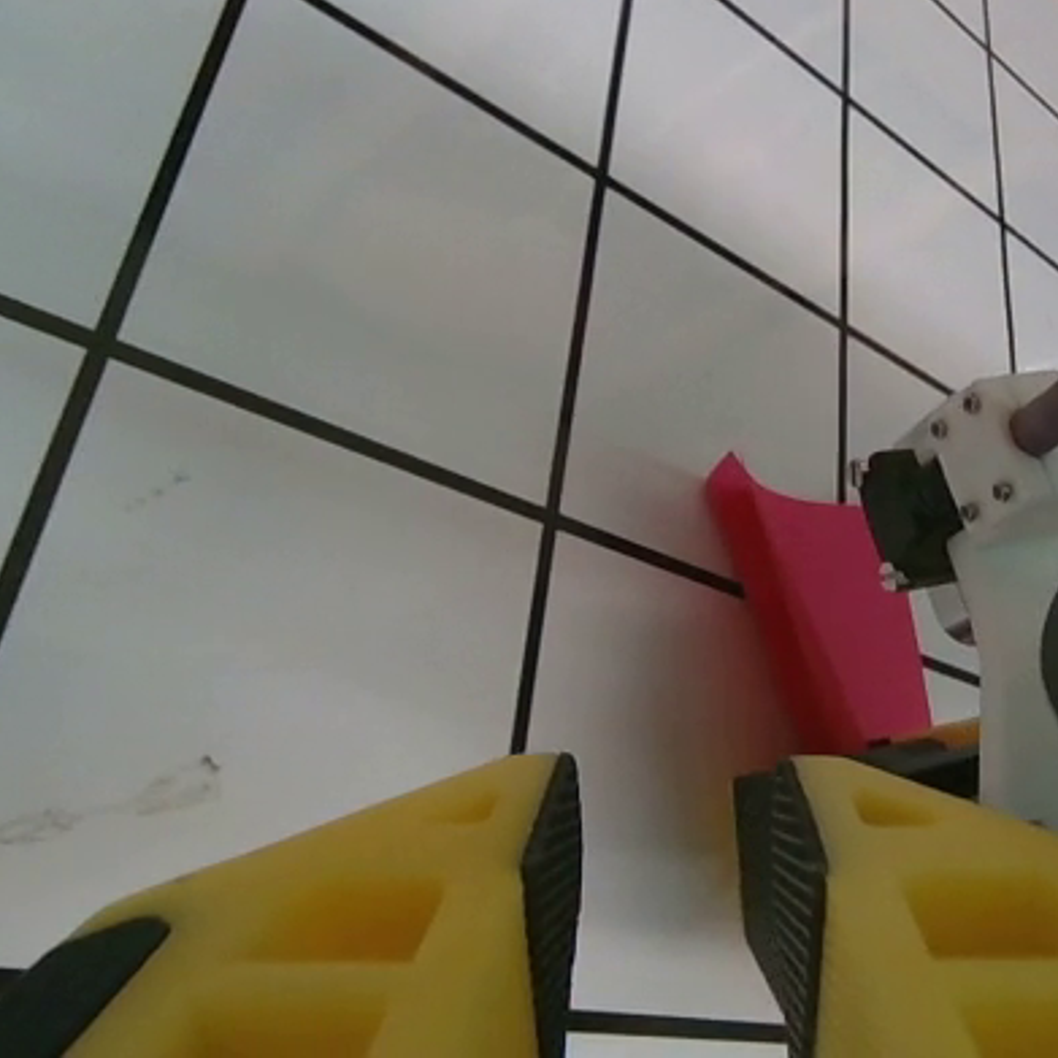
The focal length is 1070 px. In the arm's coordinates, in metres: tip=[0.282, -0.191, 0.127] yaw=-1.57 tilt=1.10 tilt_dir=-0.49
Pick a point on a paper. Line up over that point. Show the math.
Paper: pixel (815, 615)
Going straight down, the gripper lands at: (183, 853)
Offset right in the image ~ 0.146 m
Offset up in the image ~ 0.064 m
Image right, in the arm's axes = (cos(yaw), sin(yaw)) = (cos(-1.57), sin(-1.57)) = (0.001, -1.000)
Image up, in the arm's axes = (-sin(yaw), cos(yaw)) = (1.000, 0.001)
Move = offset right * image right + offset up * image up = 0.146 * (0.001, -1.000) + 0.064 * (1.000, 0.001) = (0.064, -0.146) m
Goal = tip + move = (0.282, -0.191) + (0.064, -0.146) = (0.346, -0.337) m
Distance to move = sqrt(0.064**2 + (-0.146)**2) = 0.159 m
Lined up before moving (within 0.02 m)? 0.159 >= 0.02, so no
